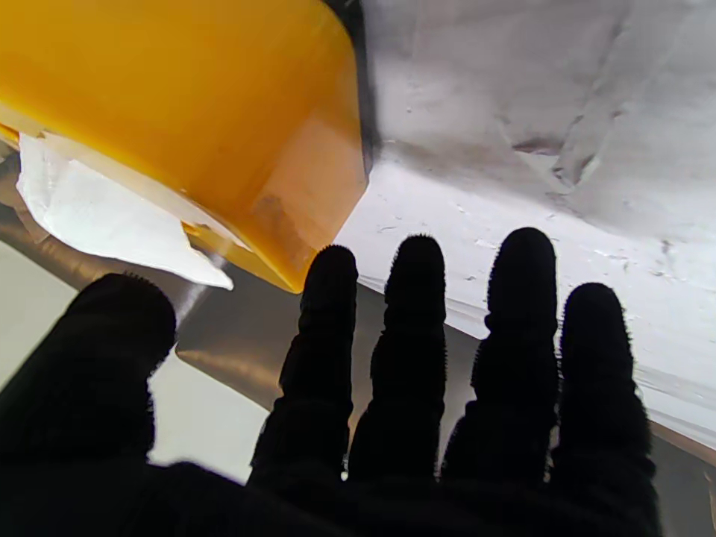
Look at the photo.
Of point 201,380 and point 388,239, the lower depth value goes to point 388,239.
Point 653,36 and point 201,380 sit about 20.4 inches from each other.
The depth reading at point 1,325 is 21.6 inches.
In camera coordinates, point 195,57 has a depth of 3.4 inches.
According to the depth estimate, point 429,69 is 5.1 inches from the camera.
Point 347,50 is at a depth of 4.5 inches.
